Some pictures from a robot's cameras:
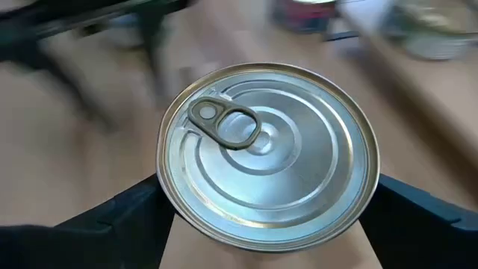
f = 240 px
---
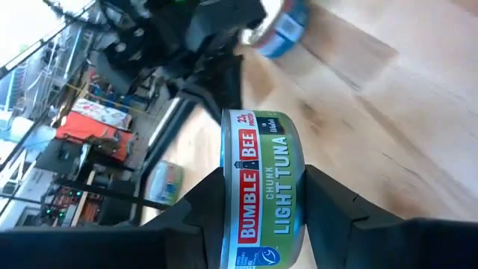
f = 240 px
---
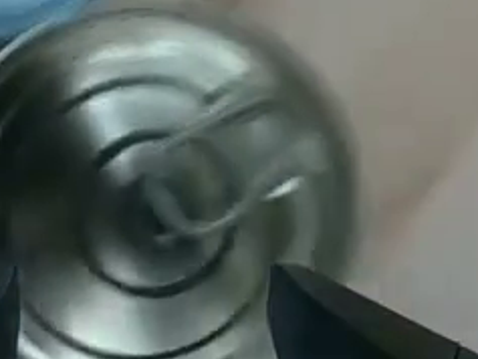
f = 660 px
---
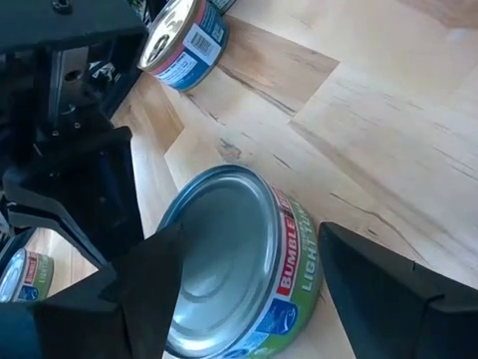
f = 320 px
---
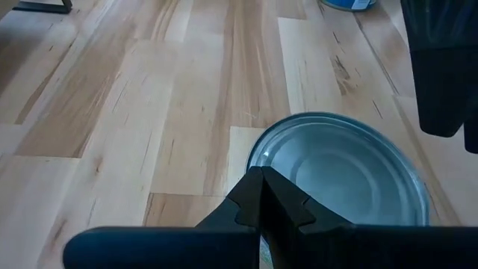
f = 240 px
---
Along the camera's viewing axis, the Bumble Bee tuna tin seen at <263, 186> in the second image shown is 90 millimetres out.
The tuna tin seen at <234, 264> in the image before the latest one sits 125 millimetres from the camera.
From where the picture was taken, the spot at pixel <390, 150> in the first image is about 231 millimetres away.
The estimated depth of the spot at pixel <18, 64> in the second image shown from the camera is 3550 millimetres.
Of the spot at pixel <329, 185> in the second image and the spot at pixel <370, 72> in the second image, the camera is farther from the spot at pixel <370, 72> in the second image.
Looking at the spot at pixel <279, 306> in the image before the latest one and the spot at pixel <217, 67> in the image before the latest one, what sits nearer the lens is the spot at pixel <279, 306> in the image before the latest one.
